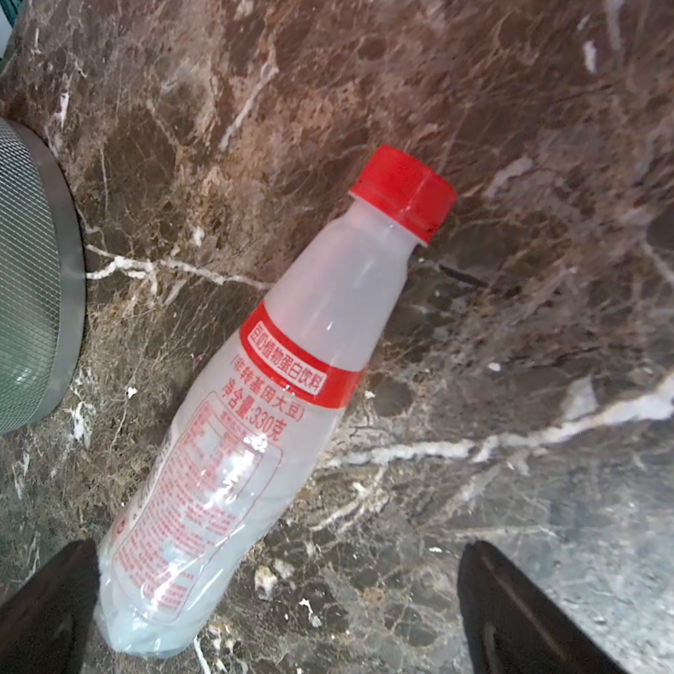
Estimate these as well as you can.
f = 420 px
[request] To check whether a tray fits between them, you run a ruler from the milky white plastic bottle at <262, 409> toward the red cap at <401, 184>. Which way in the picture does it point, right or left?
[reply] right
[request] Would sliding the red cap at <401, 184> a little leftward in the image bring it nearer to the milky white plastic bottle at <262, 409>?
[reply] yes
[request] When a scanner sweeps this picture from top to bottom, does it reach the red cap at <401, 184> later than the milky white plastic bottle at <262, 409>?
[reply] no
